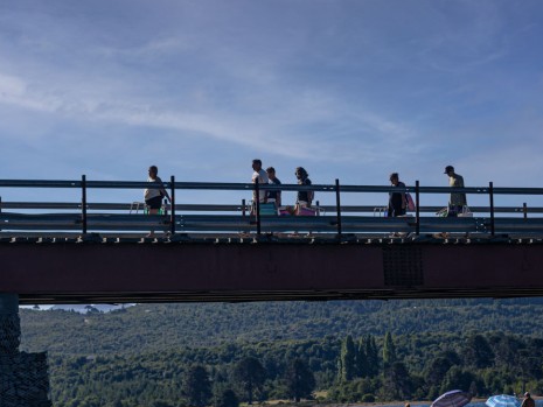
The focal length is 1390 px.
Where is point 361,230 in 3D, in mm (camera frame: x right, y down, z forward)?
(2533, 758, 39102)

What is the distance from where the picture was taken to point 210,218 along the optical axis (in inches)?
1484

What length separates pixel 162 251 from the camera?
1447 inches

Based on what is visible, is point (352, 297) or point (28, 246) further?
point (352, 297)

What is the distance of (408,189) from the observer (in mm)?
39378

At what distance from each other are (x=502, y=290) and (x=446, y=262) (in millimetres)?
3352

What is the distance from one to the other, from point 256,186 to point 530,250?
8651 millimetres

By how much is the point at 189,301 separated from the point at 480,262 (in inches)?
344

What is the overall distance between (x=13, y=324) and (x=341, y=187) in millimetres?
10177

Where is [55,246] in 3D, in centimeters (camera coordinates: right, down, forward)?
(-557, 111, 3560)

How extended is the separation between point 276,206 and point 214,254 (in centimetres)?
263

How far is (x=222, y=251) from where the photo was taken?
37429 millimetres

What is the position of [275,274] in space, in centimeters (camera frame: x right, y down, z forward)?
(10, 195, 3786)

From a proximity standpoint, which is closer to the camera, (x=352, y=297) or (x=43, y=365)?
(x=43, y=365)

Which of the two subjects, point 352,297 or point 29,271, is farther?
point 352,297

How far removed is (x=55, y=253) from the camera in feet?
117

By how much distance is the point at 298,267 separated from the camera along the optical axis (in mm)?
38160

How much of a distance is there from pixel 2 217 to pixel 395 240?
36.2 feet

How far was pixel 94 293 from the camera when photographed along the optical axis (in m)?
36.8

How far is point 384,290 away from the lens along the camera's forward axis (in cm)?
3962

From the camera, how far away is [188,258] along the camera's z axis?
3703 centimetres
